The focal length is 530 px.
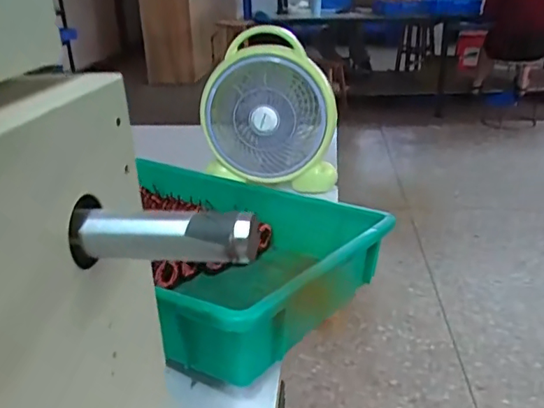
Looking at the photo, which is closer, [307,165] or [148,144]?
[307,165]

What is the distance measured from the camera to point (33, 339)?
0.698 feet

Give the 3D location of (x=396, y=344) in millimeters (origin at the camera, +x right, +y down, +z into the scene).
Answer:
(375, 426, 1601)

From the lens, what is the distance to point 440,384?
1448 millimetres

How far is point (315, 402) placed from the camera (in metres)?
1.41

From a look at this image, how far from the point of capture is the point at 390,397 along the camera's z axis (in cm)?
141.8

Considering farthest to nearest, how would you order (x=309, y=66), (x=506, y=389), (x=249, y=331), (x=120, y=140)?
(x=506, y=389) > (x=309, y=66) > (x=249, y=331) > (x=120, y=140)

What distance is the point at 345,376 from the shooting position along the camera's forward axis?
1.49 m

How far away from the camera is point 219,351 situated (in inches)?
16.44

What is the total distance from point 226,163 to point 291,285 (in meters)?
0.44

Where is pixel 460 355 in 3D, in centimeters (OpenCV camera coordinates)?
(55.8, 44.8, 156.8)

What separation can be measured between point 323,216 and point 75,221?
449 mm

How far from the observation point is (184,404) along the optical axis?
440 millimetres

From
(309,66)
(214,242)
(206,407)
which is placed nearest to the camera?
(214,242)

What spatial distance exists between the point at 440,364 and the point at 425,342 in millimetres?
100

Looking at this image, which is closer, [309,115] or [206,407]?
[206,407]

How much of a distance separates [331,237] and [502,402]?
1033 millimetres

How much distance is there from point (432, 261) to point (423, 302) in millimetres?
290

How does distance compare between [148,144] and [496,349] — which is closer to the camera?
[148,144]

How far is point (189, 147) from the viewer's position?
1241mm

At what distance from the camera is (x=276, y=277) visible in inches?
25.17

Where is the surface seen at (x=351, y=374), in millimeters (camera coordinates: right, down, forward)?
(223, 481, 1490)

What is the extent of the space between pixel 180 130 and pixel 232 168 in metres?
0.42
